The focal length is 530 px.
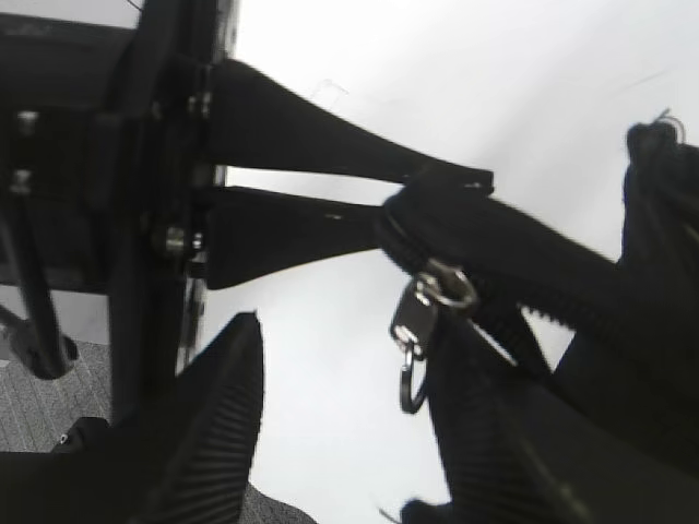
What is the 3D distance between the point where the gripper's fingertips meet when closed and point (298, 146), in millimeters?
51

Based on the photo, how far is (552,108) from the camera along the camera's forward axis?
1.039ft

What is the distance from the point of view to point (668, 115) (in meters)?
0.28

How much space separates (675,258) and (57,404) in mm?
1792

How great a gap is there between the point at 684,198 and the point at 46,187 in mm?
142

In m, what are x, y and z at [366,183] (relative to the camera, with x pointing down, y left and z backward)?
(-0.040, -0.010, -0.366)

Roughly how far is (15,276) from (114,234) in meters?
0.02

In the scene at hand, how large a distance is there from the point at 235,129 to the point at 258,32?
0.38 m

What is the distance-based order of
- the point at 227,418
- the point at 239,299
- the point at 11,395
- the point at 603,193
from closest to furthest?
the point at 227,418 → the point at 603,193 → the point at 239,299 → the point at 11,395

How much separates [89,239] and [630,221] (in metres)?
0.14

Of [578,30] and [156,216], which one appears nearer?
[156,216]

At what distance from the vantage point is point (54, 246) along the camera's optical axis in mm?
119

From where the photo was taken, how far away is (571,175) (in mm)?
301

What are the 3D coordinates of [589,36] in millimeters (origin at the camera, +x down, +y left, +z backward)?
(-120, -139, -316)

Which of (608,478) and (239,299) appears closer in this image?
(608,478)

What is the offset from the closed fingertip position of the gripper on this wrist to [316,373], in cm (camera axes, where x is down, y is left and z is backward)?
(6.0, 2.2, -22.6)

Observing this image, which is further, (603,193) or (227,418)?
(603,193)

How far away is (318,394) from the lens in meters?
0.34

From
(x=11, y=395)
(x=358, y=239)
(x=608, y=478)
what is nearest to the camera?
(x=608, y=478)

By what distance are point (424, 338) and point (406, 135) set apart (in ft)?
0.87

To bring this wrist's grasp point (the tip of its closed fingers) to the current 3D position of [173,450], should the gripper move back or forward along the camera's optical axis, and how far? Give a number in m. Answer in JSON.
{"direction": "back", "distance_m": 0.052}

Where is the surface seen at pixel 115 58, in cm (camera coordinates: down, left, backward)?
(-4.1, 5.3, -12.0)

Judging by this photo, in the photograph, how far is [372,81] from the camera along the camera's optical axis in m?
0.39

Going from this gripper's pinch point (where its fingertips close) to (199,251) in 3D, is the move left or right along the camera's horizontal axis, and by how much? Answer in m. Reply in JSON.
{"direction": "left", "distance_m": 0.037}

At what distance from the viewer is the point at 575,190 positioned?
0.976 ft

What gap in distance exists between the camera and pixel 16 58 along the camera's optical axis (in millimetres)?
116

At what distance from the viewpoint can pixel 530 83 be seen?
12.89 inches
